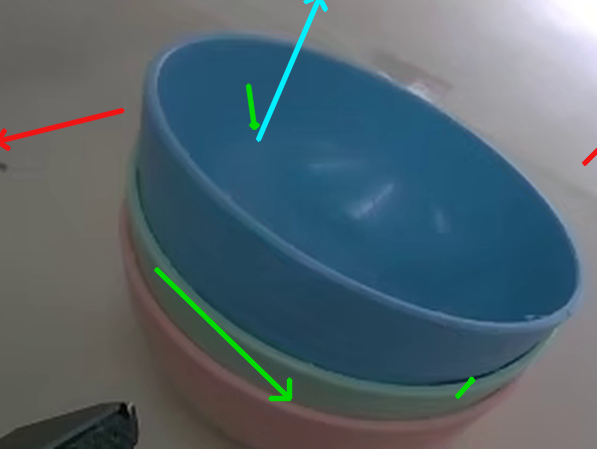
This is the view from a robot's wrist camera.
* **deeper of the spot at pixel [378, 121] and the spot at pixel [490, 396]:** the spot at pixel [378, 121]
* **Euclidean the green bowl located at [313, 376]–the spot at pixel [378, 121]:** 12 cm
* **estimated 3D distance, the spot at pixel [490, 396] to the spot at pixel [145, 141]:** 12 cm
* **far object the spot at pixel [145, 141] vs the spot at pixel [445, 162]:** the spot at pixel [445, 162]
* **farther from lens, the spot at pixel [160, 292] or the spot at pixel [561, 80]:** the spot at pixel [561, 80]
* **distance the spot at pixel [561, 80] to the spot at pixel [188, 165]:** 38 cm
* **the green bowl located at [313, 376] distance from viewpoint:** 21 cm
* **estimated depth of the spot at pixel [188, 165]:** 21 cm
